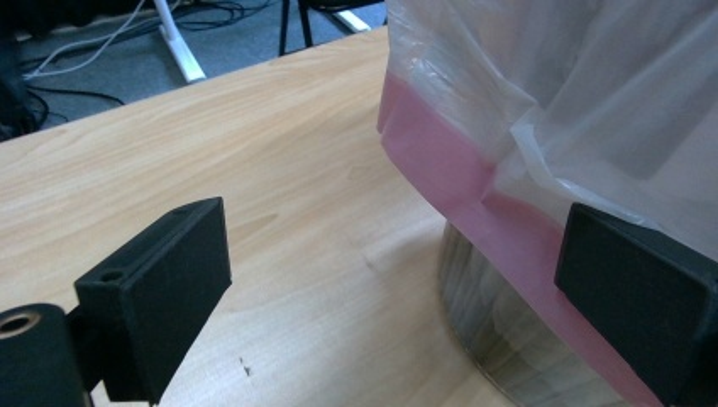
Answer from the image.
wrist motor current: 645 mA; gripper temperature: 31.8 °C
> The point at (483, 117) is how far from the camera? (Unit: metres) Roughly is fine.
0.12 metres.
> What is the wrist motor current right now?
645 mA
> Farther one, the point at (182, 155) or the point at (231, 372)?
The point at (182, 155).
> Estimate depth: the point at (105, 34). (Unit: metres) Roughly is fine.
1.59 metres.
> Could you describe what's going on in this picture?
An open gripper hovers over a light wooden table, next to a wood-patterned container with a translucent plastic liner and a pink band draped over its rim. Beyond the table there is a grey-blue floor with some cables and furniture legs.
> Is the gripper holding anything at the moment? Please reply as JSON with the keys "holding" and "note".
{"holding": null, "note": "The jaws are open, and it is unclear whether the right one touches the lined container."}
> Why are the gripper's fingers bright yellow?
The gripper's fingers are actually black, not yellow.
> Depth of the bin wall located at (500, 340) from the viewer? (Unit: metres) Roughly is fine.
0.21 metres.
